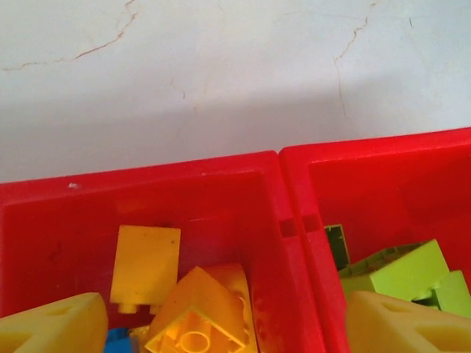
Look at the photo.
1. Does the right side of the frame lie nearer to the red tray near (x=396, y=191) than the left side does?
yes
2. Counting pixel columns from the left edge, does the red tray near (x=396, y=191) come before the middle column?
no
